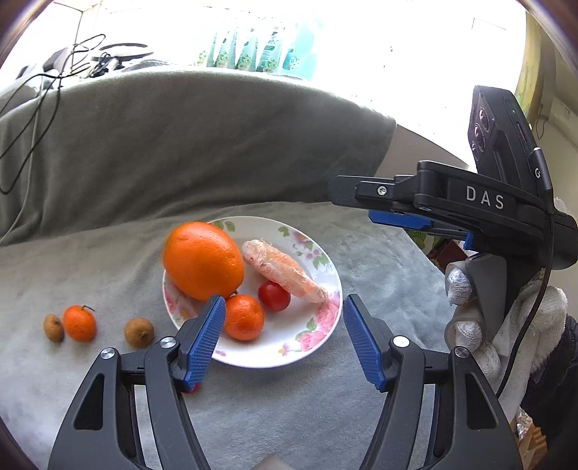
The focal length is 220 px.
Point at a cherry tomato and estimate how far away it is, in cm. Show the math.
Location: (274, 296)
Opposite edges: (259, 286), (286, 308)
Span in the image = √((286 − 259)² + (308 − 286)²) = 35 px
Actual span ≈ 3.3 cm
Depth = focal length × actual span ÷ span in the image = 220 × 3.3 ÷ 35 = 20.7 cm
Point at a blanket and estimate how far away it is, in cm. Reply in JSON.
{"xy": [180, 144], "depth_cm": 24.6}
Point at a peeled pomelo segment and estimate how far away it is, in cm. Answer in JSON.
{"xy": [284, 270], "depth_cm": 20.0}
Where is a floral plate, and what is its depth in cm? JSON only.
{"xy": [318, 343], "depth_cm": 17.5}
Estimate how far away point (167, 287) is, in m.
0.178
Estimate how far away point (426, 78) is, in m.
1.082
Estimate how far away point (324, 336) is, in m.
0.182
